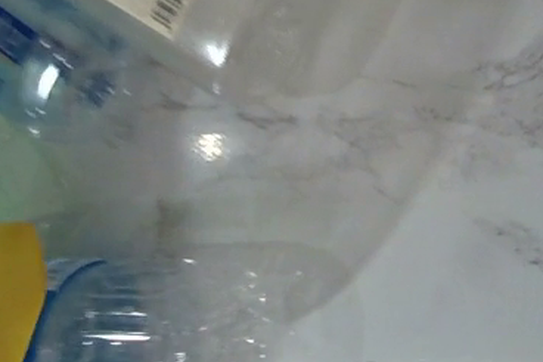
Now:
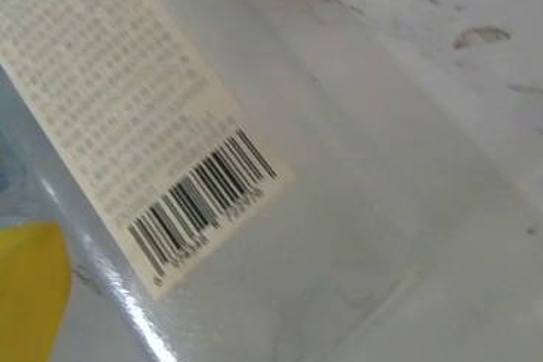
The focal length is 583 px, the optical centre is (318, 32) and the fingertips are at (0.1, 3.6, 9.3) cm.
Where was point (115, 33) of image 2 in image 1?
out of view
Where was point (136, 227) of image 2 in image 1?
[153, 14]
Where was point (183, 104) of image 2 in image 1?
out of view
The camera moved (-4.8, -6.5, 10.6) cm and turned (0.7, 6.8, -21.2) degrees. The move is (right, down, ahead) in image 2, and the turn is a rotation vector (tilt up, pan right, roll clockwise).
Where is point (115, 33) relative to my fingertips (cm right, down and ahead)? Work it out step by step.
In image 1: out of view, so can't triangulate
Depth by eye: about 11.2 cm
Right of the camera = (x - centre x) * depth / focal length = (115 - 318) * 11.2 / 583 = -3.9 cm
Down from the camera = (y - centre y) * depth / focal length = (33 - 32) * 11.2 / 583 = 0.0 cm
From the fingertips = (right, down, depth) - fingertips = (-3.9, 0.0, 11.2) - (0.1, 3.6, 9.3) = (-4.0, -3.6, 1.9) cm
Between the fingers? no
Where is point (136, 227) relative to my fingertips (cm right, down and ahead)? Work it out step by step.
In image 1: (153, 14)
Lens distortion: small
Corrected for the turn = (153, 14) rotated by (-0.7, -6.8, 21.2) degrees = (95, -53)
Disparity in y = -53 - 227 = -280 px
Pixels from centre = -53 - 32 = -85 px
Depth = (focal length * move down - pixels from centre * move ahead) / disparity = (583 * (-6.5) - (-85) * 10.6) / (-280) = (-3789.5 - (-901)) / (-280) = -2888.5 / (-280) = 10.3 cm
Right of the camera = (x - centre x) * depth / focal length = (136 - 318) * 10.3 / 583 = -3.2 cm
Down from the camera = (y - centre y) * depth / focal length = (227 - 32) * 10.3 / 583 = 3.4 cm
From the fingertips = (right, down, depth) - fingertips = (-3.2, 3.4, 10.3) - (0.1, 3.6, 9.3) = (-3.3, -0.2, 1.0) cm
Between the fingers? maybe
